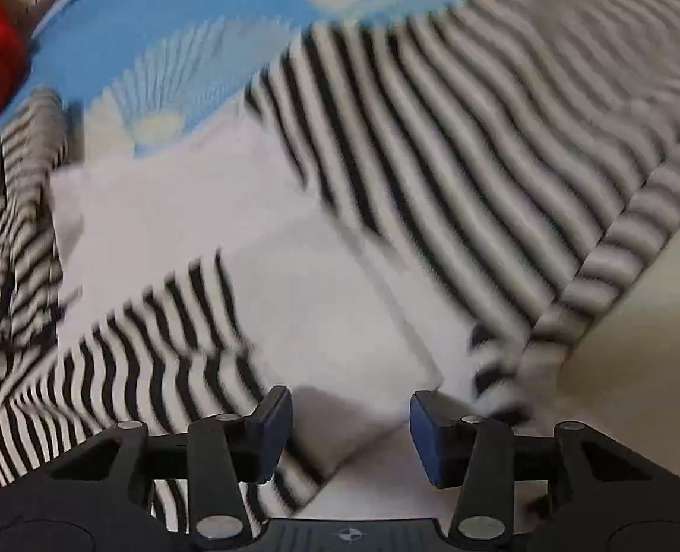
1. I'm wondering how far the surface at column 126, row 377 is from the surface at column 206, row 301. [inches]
approx. 2.4 in
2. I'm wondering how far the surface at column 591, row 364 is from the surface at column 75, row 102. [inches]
approx. 18.9 in
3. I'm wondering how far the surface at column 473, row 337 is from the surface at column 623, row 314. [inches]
approx. 2.4 in
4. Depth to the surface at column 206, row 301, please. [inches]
approx. 8.3 in
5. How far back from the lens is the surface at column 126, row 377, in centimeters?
approx. 21.1 cm
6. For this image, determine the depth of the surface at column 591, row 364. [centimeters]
approx. 14.6 cm
